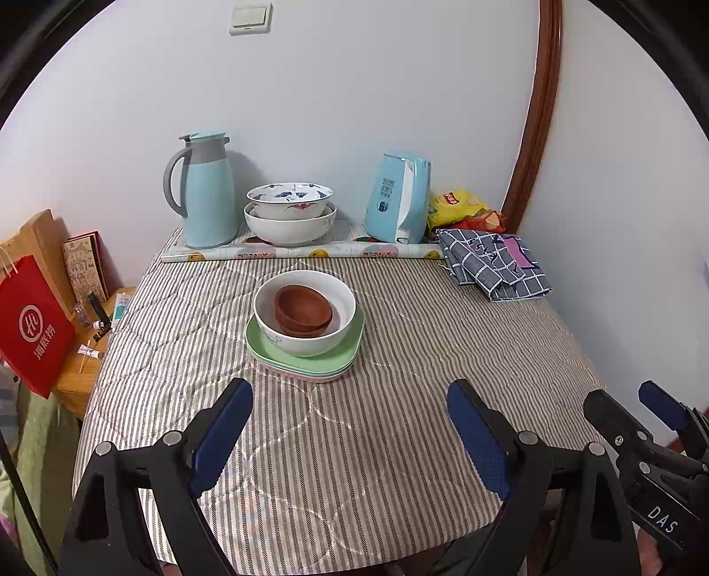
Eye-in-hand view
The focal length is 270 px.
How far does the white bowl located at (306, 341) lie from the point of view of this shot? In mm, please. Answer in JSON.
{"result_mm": 283}

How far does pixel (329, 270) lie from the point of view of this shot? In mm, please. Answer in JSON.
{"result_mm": 505}

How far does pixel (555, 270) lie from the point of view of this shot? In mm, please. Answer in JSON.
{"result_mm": 617}

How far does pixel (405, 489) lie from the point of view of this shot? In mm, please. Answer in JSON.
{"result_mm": 237}

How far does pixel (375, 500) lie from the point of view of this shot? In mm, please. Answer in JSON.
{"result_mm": 226}

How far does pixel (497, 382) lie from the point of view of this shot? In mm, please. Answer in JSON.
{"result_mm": 350}

